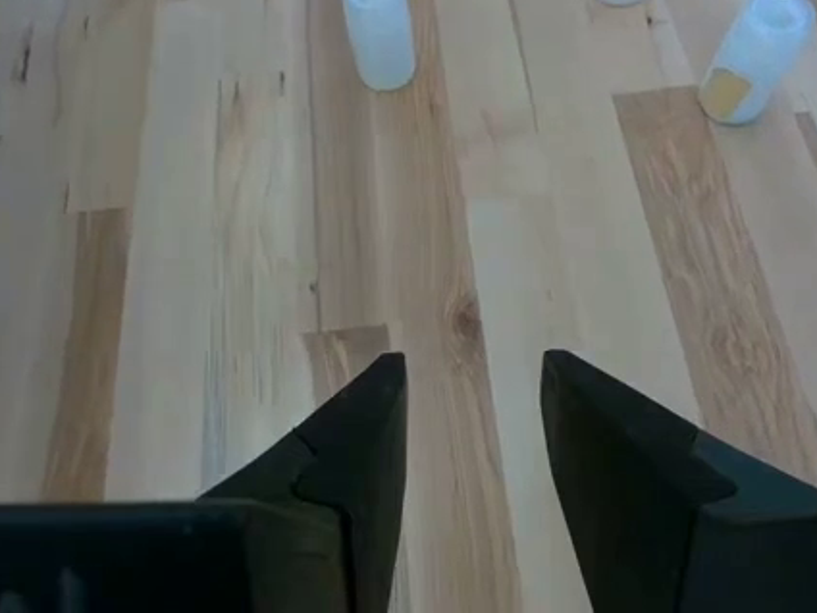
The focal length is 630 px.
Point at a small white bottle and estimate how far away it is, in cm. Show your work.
Position in the image: (771, 27)
Endpoints: (727, 37), (783, 74)
Span in pixels = sqrt((783 - 727)^2 + (74 - 37)^2) = 67 px
Actual span ≈ 3.1 cm
Depth = focal length * actual span / span in pixels = 630 * 3.1 / 67 = 29.1 cm
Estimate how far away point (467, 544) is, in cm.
25.4
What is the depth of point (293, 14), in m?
0.38
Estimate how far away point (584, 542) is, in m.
0.09
